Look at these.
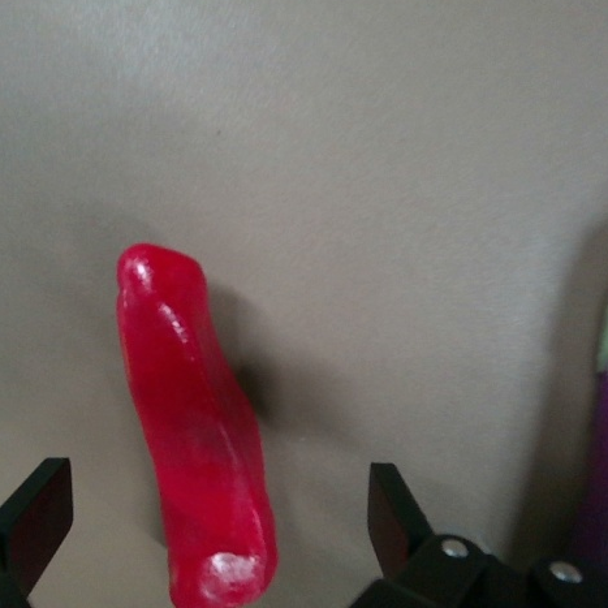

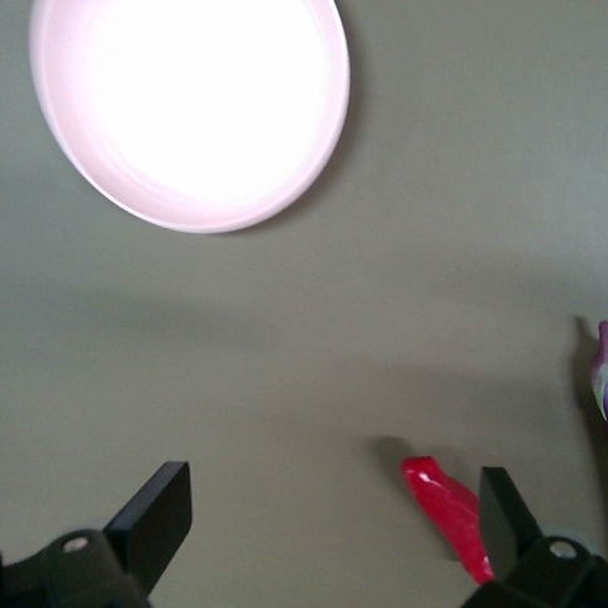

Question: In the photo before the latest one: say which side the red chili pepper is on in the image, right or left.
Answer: left

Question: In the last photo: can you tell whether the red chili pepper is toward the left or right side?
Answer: right

